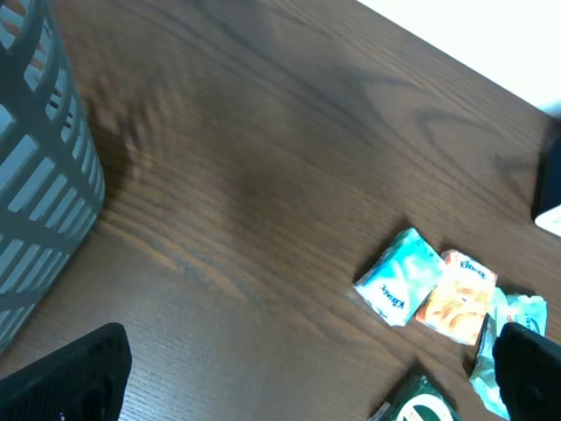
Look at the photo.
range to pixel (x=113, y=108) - 14 in
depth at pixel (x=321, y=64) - 16 in
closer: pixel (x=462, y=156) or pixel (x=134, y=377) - pixel (x=134, y=377)
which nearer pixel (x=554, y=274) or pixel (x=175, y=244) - pixel (x=175, y=244)
